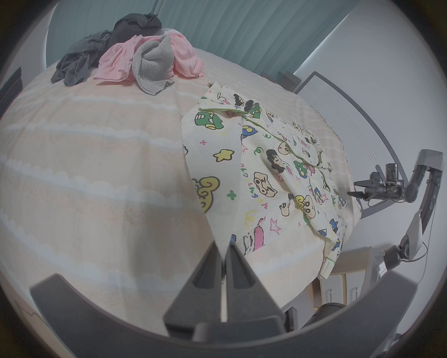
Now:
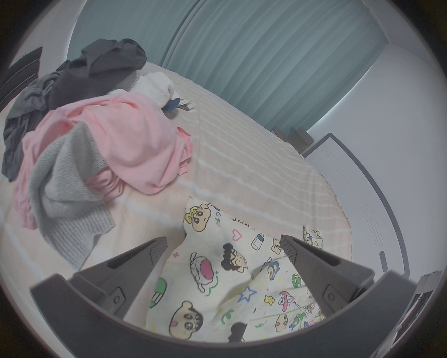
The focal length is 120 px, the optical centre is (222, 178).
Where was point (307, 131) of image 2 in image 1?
[294, 73]
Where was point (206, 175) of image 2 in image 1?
[214, 79]
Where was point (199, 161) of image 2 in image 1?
[207, 74]
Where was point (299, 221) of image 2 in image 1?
[289, 119]
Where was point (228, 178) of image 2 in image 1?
[228, 83]
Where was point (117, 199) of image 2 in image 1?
[171, 77]
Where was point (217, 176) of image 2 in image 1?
[221, 81]
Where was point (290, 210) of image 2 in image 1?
[279, 110]
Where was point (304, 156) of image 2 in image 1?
[294, 95]
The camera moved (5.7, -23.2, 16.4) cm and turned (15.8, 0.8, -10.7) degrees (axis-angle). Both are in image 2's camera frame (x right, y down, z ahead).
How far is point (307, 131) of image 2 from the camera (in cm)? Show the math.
Match in image 1: (294, 73)
Lens distortion: too large to triangulate
Estimated depth: about 128.6 cm
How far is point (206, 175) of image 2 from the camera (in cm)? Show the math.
Match in image 1: (214, 79)
Lens distortion: too large to triangulate
Estimated depth: about 26.3 cm
